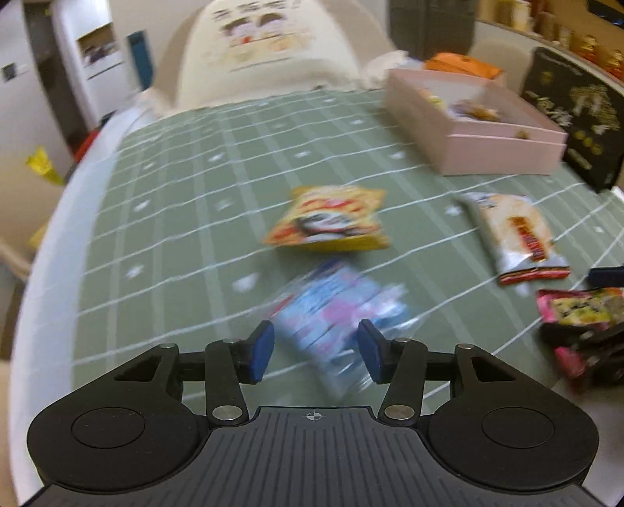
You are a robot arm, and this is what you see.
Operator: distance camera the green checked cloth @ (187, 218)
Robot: 26.2 centimetres.
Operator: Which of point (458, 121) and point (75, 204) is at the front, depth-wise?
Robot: Point (458, 121).
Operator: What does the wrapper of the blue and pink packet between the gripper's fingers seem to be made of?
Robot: It seems to be made of thin, shiny plastic.
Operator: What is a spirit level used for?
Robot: It is used to check whether a surface is perfectly horizontal or vertical.
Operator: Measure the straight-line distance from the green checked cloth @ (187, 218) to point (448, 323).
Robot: 24.3 centimetres.
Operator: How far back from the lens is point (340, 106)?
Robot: 40.7 centimetres.
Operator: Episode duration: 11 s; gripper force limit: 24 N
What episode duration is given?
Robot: 11 s
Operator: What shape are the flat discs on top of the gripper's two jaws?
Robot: The discs are round.
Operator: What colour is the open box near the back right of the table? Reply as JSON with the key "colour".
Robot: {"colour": "pink"}
